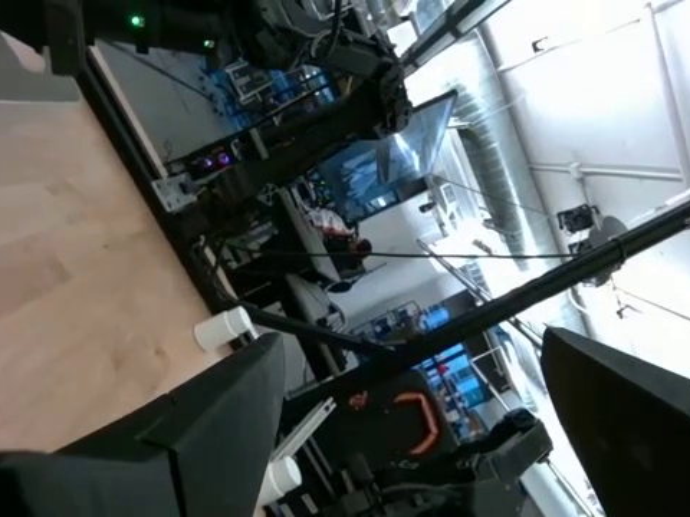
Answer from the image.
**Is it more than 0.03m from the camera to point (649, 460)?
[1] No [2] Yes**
[2]

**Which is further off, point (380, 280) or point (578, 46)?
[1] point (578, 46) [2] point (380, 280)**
[2]

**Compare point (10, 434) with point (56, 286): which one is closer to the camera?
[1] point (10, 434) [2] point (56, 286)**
[1]

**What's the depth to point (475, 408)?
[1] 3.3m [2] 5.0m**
[2]

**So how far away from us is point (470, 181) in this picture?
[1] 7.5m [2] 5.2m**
[2]

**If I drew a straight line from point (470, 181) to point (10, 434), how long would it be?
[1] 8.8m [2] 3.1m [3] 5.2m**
[3]

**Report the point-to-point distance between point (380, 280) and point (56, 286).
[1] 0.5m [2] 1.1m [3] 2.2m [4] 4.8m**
[4]

